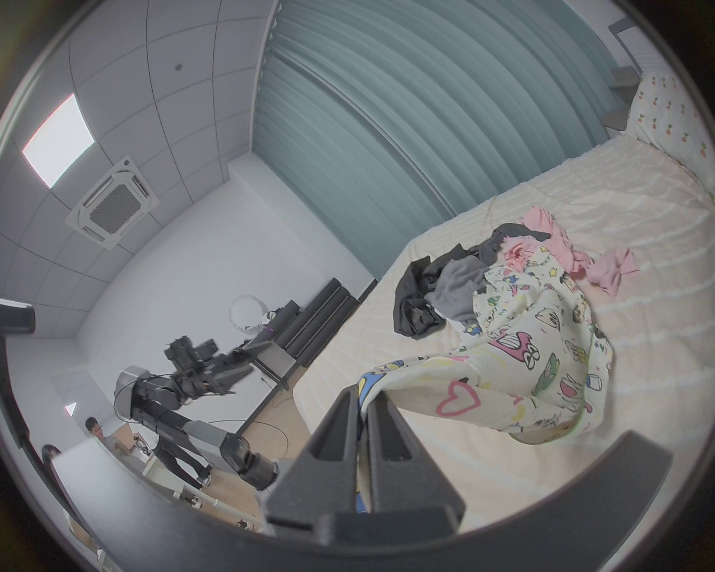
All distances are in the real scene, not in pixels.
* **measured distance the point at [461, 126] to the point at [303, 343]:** 8.8ft.
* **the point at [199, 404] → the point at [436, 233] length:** 11.1ft.
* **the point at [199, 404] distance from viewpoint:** 6.2ft.
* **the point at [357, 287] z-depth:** 9.3ft.
